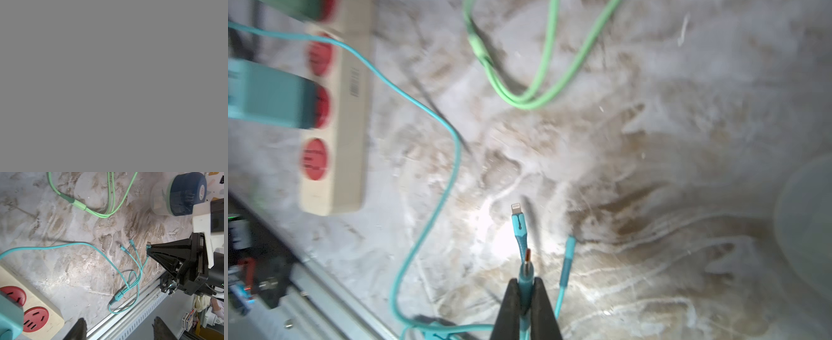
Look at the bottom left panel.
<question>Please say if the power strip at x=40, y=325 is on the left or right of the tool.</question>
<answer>That's left.</answer>
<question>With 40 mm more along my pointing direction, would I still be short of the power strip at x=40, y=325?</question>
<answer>yes</answer>
